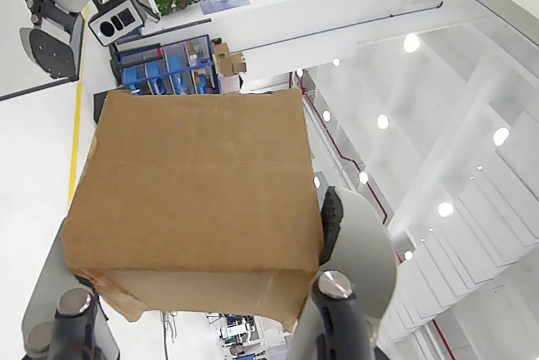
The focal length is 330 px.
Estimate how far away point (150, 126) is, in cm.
12.2
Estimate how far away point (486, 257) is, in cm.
359.7
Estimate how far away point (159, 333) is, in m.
4.131
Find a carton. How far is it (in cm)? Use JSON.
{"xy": [191, 186], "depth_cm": 10.9}
